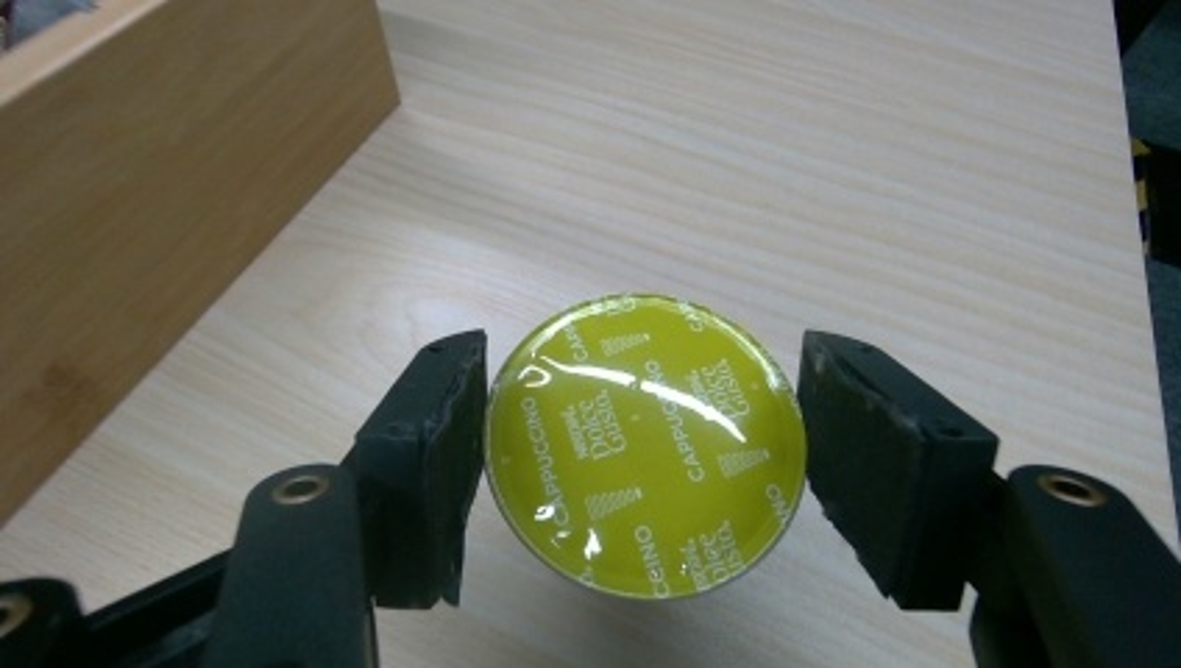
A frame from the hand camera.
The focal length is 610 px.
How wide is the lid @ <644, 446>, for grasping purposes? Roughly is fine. ~4 cm
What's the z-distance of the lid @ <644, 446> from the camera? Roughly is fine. ~8 cm
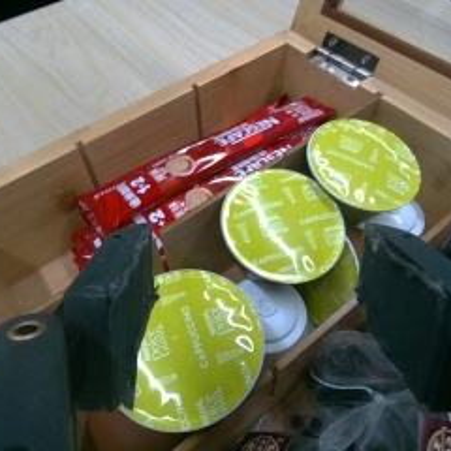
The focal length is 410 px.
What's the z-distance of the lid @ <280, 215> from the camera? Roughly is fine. ~17 cm
